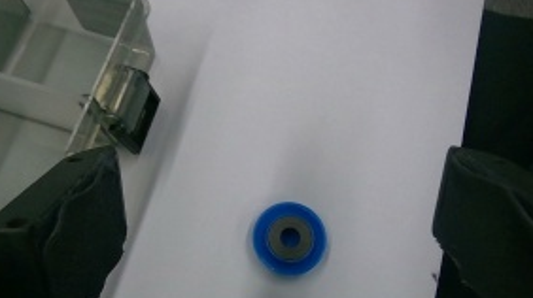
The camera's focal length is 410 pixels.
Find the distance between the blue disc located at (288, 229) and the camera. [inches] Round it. It's 7 inches away.
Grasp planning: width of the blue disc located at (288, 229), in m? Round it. Somewhere near 0.03 meters.
